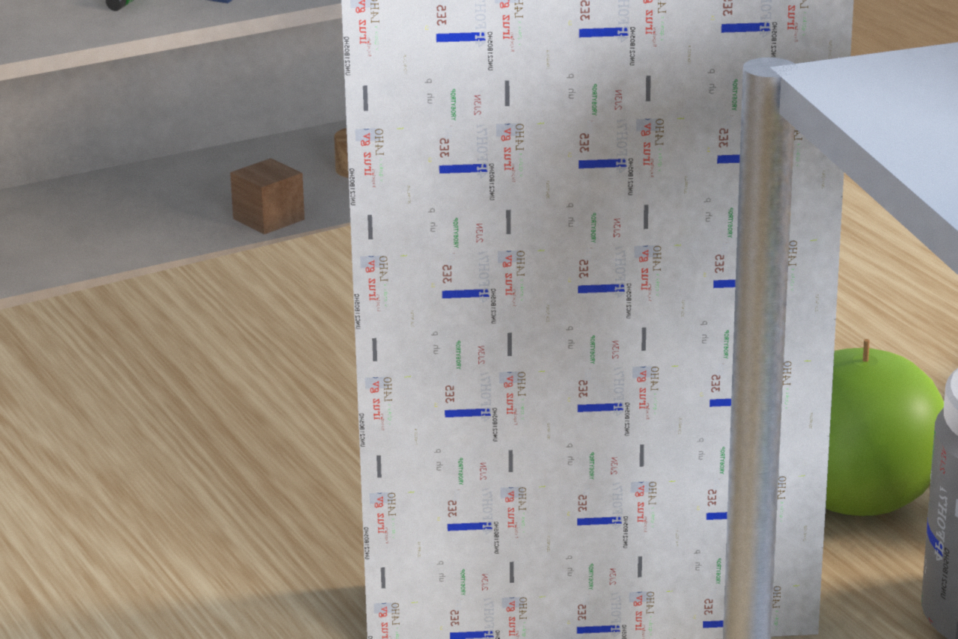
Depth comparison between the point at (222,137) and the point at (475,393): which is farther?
For the point at (222,137) versus the point at (475,393), the deeper object is the point at (222,137).
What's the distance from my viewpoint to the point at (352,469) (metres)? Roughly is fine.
The camera's distance to the point at (352,469) comes out to 1.20 metres.
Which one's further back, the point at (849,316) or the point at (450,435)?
Between the point at (849,316) and the point at (450,435), the more distant from the lens is the point at (849,316).
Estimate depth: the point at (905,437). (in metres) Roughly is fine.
The point at (905,437) appears at a camera distance of 1.12 metres.
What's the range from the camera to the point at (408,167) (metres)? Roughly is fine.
Seen from the camera, the point at (408,167) lies at a depth of 0.96 metres.
